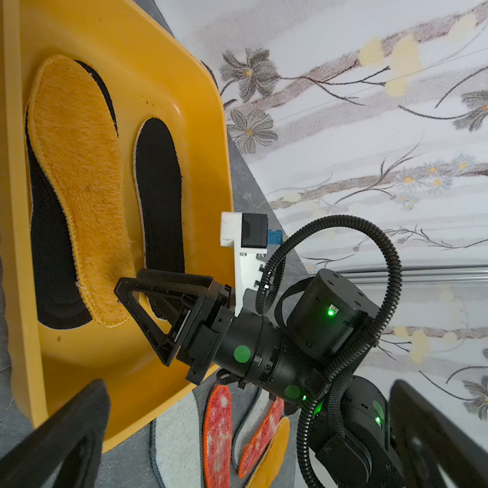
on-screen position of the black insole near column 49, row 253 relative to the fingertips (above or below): Above
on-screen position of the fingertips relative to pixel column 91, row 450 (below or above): Above
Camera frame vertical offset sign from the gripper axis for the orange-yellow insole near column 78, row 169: Up
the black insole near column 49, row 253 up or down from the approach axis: Down
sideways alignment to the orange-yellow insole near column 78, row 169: 15.1 cm left
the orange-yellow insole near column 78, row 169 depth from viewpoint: 23.7 cm
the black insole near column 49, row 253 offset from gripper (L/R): 16.7 cm left
